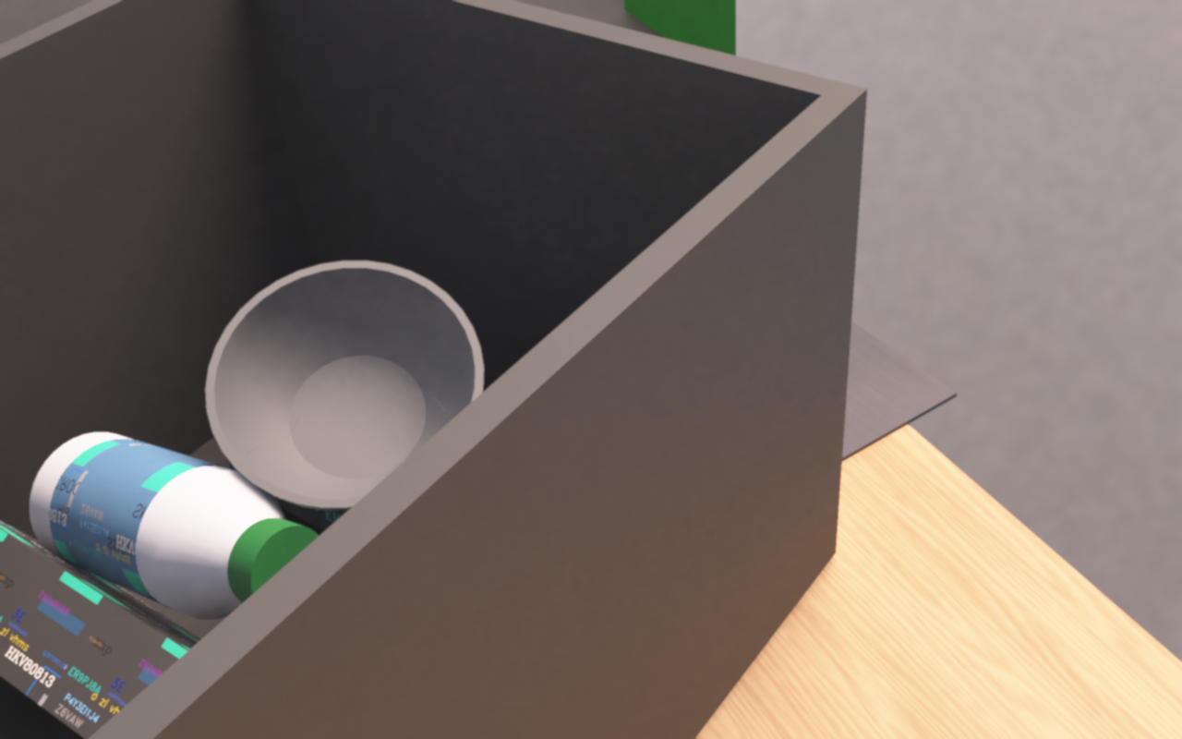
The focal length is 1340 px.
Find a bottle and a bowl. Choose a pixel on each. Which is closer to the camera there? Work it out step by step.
Bottle: at (162, 524), depth ≈ 44.2 cm
Bowl: at (339, 380), depth ≈ 50.6 cm
Comparison: 44.2 < 50.6
Answer: bottle
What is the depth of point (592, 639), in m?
0.404
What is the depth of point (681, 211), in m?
0.501
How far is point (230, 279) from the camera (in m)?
0.631
